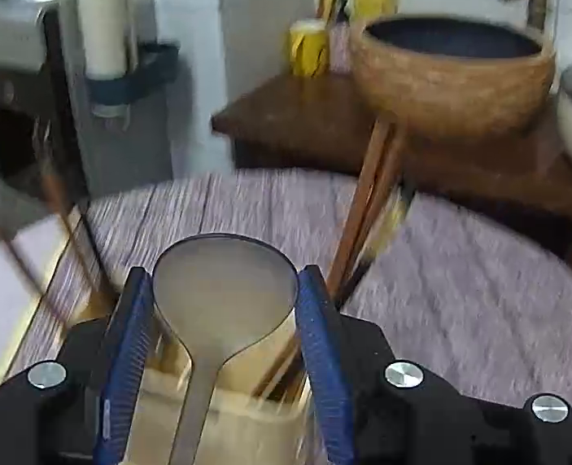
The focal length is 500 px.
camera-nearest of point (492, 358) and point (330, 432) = point (330, 432)
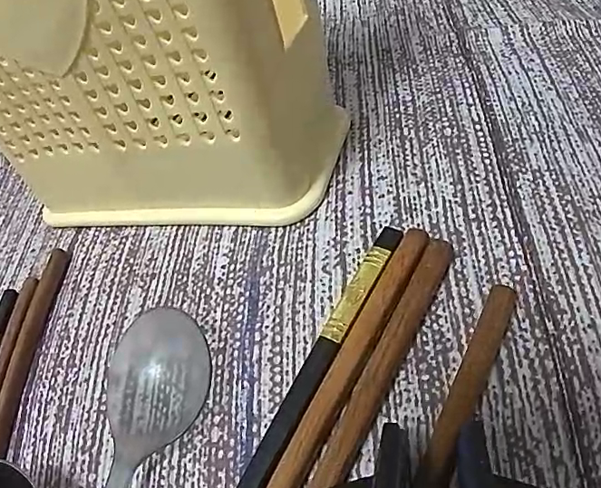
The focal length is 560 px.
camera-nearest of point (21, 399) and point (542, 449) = point (542, 449)
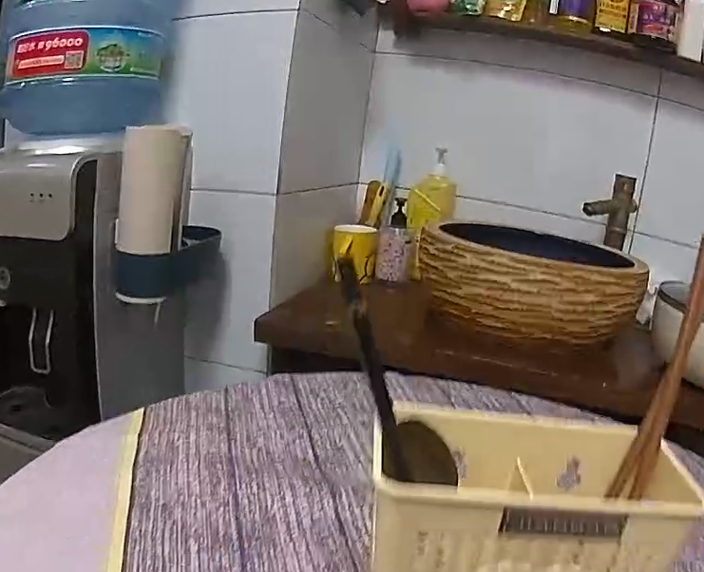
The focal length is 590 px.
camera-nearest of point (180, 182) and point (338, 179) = point (180, 182)
